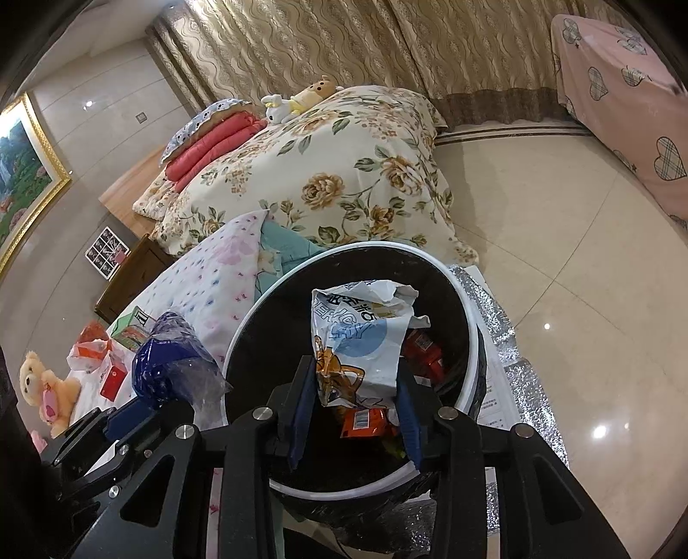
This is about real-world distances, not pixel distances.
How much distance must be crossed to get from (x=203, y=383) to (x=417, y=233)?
749mm

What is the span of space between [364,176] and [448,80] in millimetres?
1276

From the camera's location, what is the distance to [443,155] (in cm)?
122.4

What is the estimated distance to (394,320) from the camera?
0.359ft

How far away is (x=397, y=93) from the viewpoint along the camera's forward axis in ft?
3.286

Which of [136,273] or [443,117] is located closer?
[136,273]

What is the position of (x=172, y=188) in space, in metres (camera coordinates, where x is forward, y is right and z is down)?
(1.359, -1.174, -0.706)

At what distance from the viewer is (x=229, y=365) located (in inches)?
8.13

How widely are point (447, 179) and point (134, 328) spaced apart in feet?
4.001

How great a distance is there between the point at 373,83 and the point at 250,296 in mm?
1781

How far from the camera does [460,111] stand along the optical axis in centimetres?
133.4

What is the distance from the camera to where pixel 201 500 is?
48 mm

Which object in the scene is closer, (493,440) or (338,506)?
(493,440)

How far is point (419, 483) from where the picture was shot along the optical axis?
0.124 metres

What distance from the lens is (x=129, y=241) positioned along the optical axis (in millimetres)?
1190

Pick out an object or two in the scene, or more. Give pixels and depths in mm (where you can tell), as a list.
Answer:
- cartoon tiger [343, 378]: 101 mm
- open bin [469, 317]: 142 mm
- teddy bear [43, 387]

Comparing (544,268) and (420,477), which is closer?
(420,477)

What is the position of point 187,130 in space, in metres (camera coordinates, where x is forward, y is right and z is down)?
(1.015, -0.870, -0.880)
